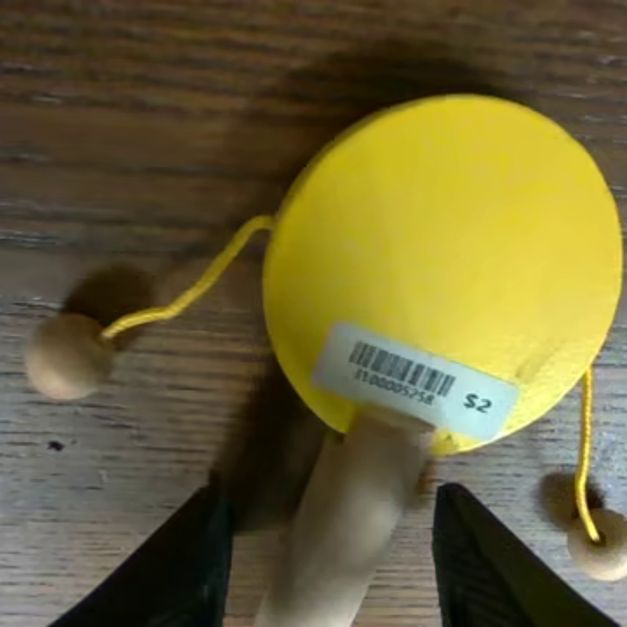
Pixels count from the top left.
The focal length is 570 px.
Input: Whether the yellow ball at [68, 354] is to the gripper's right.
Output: No
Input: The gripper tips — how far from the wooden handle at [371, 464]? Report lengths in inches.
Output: 0.8 in
